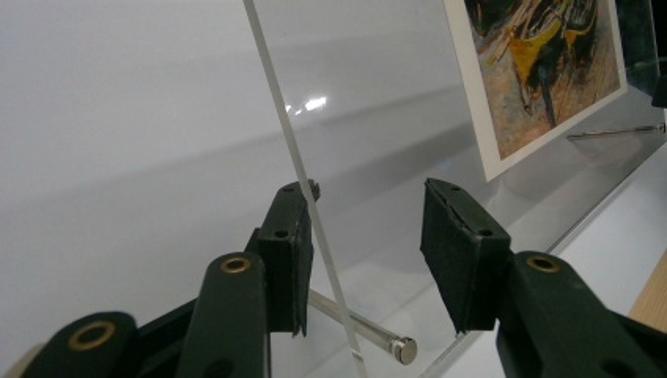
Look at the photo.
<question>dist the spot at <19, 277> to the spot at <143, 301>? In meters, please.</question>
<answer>0.050 meters</answer>
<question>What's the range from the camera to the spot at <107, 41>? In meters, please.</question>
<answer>0.248 meters</answer>
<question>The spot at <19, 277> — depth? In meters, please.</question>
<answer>0.138 meters</answer>
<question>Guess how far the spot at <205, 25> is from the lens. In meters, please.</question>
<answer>0.294 meters</answer>
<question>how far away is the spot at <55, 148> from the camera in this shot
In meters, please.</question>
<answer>0.179 meters</answer>
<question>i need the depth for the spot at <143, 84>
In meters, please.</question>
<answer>0.228 meters</answer>
